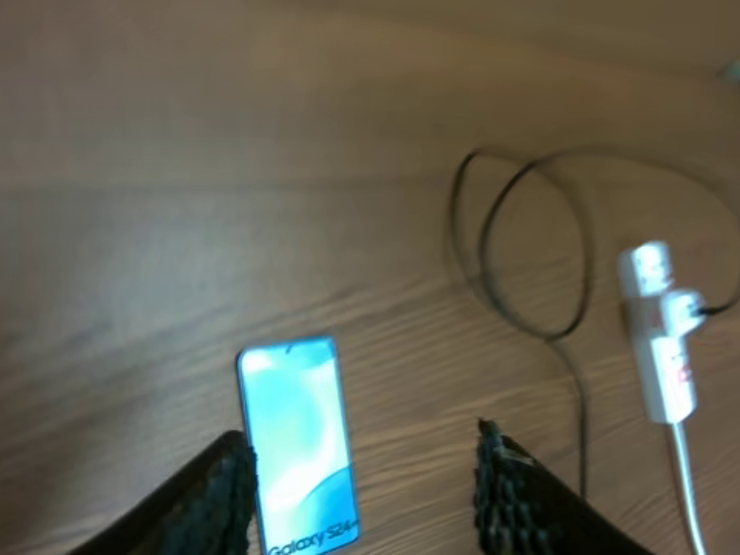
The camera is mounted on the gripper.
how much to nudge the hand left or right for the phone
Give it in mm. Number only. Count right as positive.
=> -61
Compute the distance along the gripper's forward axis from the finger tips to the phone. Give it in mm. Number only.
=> 235
